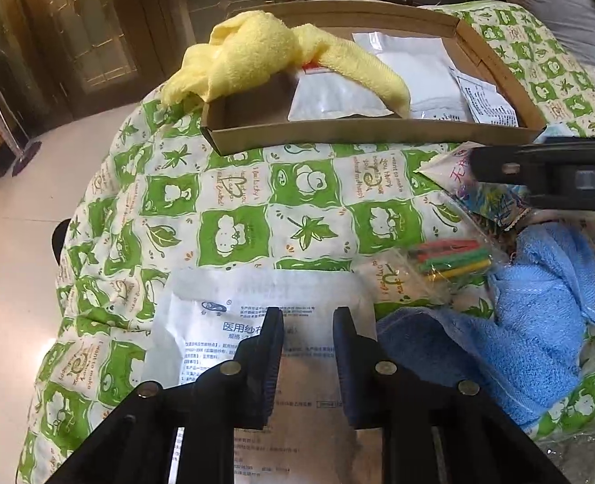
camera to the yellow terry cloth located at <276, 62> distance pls I'd say 17 centimeters.
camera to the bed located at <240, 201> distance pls I'd say 18 centimeters.
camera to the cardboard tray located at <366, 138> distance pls I'd say 20 centimeters.
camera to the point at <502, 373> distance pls I'd say 9 centimeters.
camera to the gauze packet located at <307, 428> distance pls I'd say 9 centimeters.
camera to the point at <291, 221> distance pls I'd say 17 centimeters.
